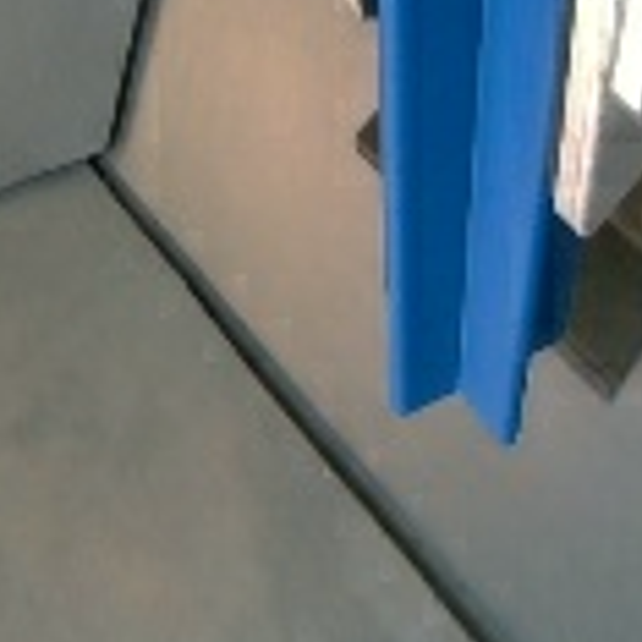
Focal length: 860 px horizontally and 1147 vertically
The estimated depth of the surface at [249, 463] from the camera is 40.8 centimetres.
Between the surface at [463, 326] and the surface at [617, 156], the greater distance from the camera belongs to the surface at [463, 326].
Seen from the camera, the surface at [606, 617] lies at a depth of 33.0 centimetres.
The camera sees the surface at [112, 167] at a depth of 47.8 centimetres.
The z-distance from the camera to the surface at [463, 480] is 36.3 centimetres.
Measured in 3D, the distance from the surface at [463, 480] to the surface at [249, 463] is 10.3 centimetres.
